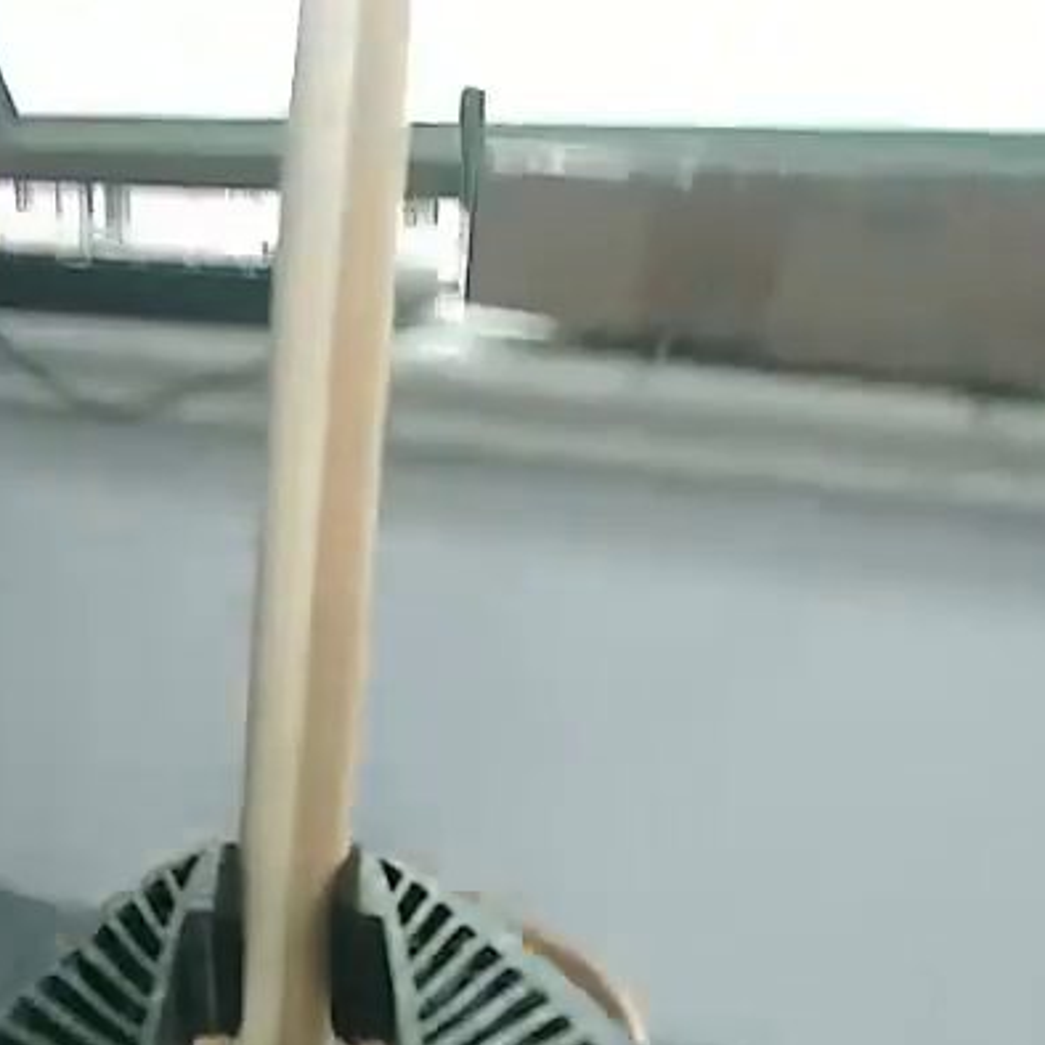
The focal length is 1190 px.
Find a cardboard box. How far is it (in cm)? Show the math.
Location: (926, 279)
Endpoints: (789, 368), (805, 172)
Apparent span = sqrt((805 - 789)^2 + (368 - 172)^2) = 197 px
Real span: about 5.4 cm
Distance from the camera = focal length * real span / apparent span = 1190 * 5.4 / 197 = 32.6 cm
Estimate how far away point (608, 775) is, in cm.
43.5
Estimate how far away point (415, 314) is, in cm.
40.6
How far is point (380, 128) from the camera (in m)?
0.11
